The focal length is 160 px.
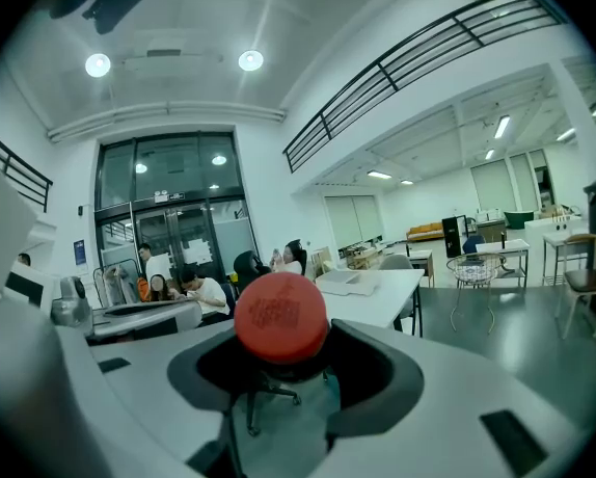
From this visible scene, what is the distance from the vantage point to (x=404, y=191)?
5.23 meters

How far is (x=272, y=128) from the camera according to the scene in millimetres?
3912

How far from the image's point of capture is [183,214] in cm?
284.6

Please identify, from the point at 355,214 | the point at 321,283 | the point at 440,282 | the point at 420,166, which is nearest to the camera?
the point at 321,283

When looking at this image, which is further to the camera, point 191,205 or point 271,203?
point 271,203

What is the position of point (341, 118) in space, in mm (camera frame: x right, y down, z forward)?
(806, -2257, 2487)

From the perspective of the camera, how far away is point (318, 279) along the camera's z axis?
1017 millimetres

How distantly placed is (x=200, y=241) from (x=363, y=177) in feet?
15.67

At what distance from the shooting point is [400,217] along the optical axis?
555.3cm

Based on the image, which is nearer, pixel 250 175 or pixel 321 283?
pixel 321 283

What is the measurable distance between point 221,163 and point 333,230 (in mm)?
3629

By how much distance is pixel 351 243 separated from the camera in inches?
201.82

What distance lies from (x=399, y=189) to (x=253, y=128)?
549.0 centimetres

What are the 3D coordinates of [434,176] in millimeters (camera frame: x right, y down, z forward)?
(4797, -2243, 4292)

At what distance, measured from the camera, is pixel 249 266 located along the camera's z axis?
37.86 inches

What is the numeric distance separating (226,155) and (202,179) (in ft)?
2.99

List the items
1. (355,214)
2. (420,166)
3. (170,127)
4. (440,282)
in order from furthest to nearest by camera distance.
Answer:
(355,214), (420,166), (170,127), (440,282)

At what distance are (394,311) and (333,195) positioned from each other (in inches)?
185.45

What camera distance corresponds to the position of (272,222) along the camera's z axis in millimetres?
3635

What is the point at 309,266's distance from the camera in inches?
147.67

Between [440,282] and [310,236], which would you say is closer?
[440,282]

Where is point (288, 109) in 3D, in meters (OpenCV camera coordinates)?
(-0.268, -3.559, 3.616)

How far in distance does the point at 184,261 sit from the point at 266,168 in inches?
111.46
